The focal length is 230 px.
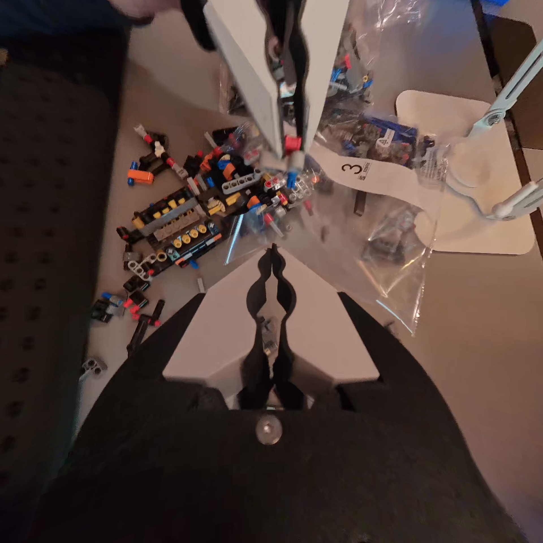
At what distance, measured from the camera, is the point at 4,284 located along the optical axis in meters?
0.173

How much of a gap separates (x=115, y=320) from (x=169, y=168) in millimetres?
158

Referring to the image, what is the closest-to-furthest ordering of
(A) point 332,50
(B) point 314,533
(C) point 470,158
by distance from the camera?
1. (B) point 314,533
2. (A) point 332,50
3. (C) point 470,158

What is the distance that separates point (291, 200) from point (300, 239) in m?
0.042

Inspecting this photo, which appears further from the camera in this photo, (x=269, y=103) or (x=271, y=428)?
(x=269, y=103)

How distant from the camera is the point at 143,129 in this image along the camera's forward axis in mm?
225

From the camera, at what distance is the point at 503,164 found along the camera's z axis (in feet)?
1.002

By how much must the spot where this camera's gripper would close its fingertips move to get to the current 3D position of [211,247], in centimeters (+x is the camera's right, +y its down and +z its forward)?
(-5.9, -0.8, 7.0)

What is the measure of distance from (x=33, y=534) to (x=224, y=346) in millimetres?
47

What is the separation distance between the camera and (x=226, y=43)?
9.9 centimetres

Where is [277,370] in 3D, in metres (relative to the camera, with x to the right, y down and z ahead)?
(0.006, 0.092, 0.210)

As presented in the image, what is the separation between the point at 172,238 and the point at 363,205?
0.188 metres

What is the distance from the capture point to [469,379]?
0.778 feet

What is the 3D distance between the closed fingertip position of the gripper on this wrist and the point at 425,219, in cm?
16.2

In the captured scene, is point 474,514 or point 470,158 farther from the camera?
point 470,158

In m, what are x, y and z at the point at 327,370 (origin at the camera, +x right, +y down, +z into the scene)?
(0.016, 0.029, 0.066)

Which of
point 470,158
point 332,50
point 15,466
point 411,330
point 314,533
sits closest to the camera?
point 314,533

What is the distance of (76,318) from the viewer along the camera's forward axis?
181 mm

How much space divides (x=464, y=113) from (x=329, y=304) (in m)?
0.405

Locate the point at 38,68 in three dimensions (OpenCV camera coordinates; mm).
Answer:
(-218, -190, 214)

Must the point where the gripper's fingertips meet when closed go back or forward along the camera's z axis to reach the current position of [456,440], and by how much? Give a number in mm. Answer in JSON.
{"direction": "back", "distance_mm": 101}

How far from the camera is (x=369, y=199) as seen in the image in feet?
0.782

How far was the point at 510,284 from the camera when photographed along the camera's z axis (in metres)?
0.271

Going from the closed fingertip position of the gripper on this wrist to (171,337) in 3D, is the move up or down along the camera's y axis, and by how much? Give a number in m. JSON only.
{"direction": "down", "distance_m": 0.037}

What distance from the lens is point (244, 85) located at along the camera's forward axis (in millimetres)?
105

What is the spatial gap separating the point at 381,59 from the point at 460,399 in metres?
0.435

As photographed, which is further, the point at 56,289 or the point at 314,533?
the point at 56,289
